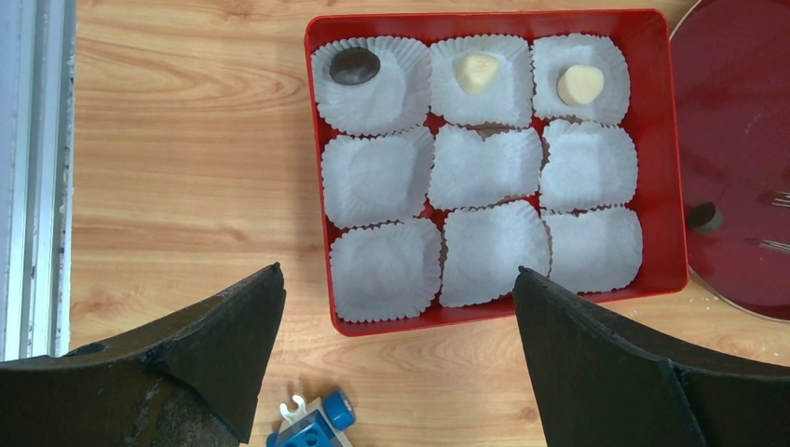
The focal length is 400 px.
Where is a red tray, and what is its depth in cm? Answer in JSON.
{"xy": [658, 139], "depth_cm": 29.6}
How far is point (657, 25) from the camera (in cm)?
27.9
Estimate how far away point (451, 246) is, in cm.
29.6
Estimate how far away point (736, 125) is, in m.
0.349
